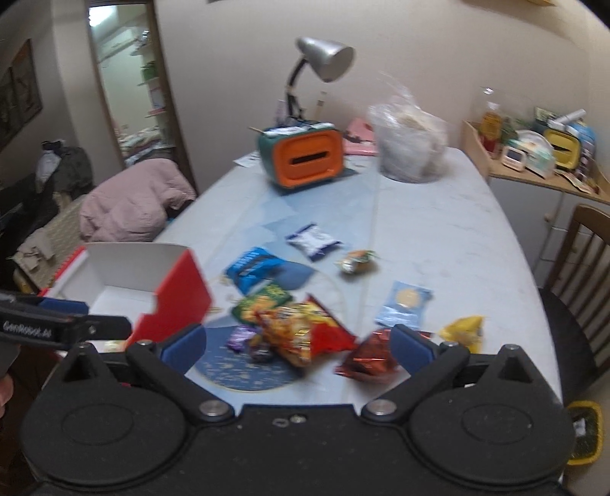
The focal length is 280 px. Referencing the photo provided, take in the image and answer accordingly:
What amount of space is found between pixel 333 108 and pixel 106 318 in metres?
1.06

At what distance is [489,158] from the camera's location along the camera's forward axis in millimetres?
630

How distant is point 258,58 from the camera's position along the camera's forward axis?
908 mm

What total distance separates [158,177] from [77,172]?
3.353 ft

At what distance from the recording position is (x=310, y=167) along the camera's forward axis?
66.2 centimetres

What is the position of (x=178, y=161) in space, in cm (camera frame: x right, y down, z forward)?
(-133.6, -107.8, 279.5)

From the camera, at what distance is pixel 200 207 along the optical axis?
27.29 inches

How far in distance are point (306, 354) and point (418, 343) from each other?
202 millimetres

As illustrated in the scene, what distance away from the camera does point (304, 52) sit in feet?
2.23

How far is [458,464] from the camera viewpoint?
35 millimetres

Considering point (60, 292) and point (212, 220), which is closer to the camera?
point (60, 292)

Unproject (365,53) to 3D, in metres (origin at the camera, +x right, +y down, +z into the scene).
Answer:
(0.236, -0.738, 0.802)

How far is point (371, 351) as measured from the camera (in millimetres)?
276

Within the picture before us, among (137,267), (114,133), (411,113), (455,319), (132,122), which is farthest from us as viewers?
(132,122)

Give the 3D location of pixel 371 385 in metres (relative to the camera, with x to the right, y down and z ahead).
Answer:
(0.084, 0.146, 0.300)

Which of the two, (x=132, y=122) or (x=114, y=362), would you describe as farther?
(x=132, y=122)

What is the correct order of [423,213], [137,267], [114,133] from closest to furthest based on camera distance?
1. [137,267]
2. [423,213]
3. [114,133]

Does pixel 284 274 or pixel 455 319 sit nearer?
pixel 455 319

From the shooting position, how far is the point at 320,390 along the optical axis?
12.03 inches

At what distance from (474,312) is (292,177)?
1.615 feet

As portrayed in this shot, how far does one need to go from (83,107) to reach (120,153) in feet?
1.74

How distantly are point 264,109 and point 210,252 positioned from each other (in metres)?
0.79

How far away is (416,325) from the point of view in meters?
0.35
